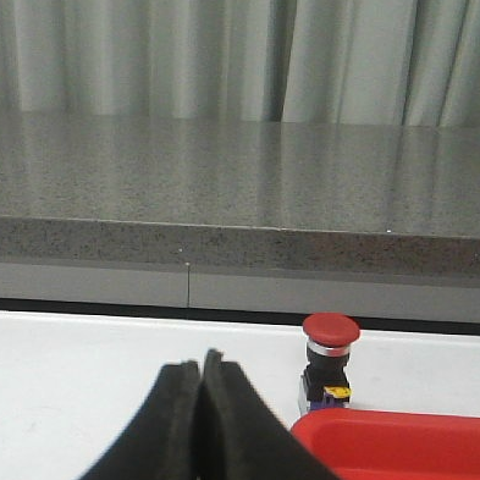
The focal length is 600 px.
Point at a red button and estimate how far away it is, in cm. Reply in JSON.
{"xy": [332, 330], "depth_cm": 40.4}
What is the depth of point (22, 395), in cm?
45.9
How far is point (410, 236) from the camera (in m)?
0.524
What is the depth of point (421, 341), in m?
0.549
